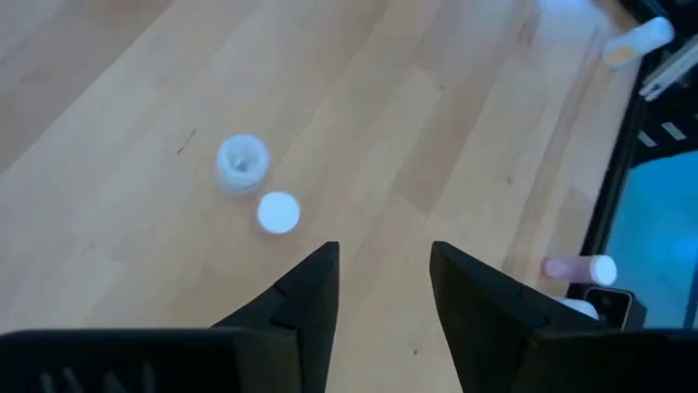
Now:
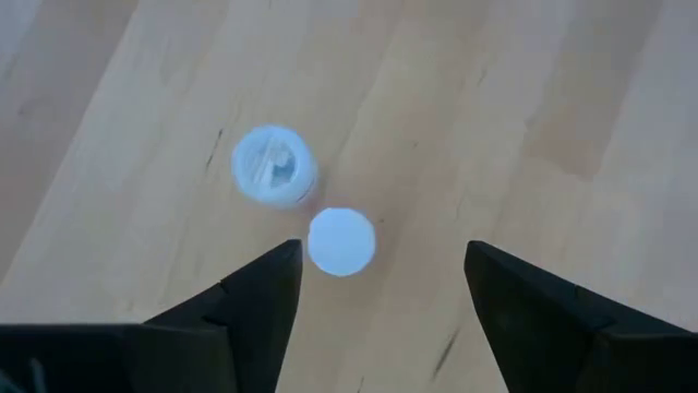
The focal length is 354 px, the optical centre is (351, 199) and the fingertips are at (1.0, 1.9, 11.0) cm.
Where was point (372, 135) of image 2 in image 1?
[301, 156]
